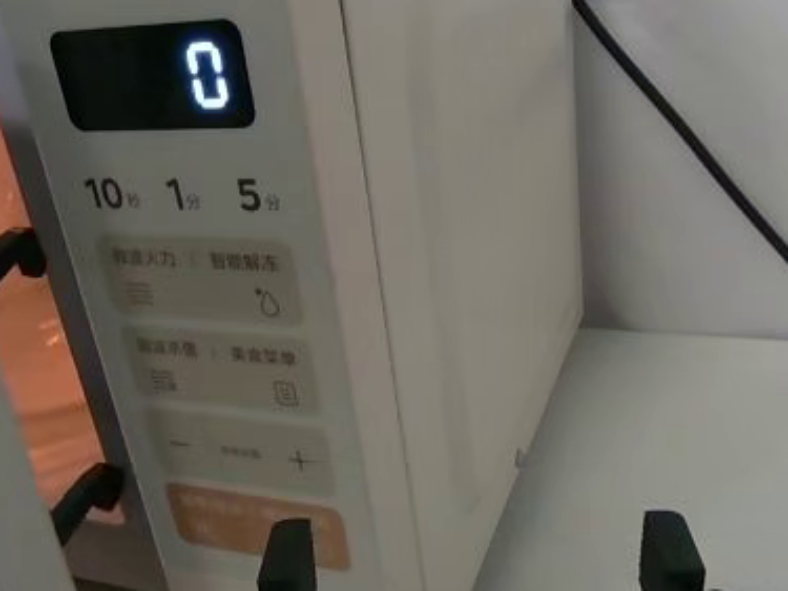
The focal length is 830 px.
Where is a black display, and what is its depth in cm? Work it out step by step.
Position in the image: (167, 76)
Edge pixels: (149, 26), (155, 129)
Apparent span = sqrt((155 - 149)^2 + (129 - 26)^2) = 103 px
True span ≈ 2.3 cm
Depth = focal length * true span / apparent span = 830 * 2.3 / 103 = 18.5 cm
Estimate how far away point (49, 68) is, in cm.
19.7
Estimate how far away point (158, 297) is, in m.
0.216
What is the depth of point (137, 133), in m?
0.197
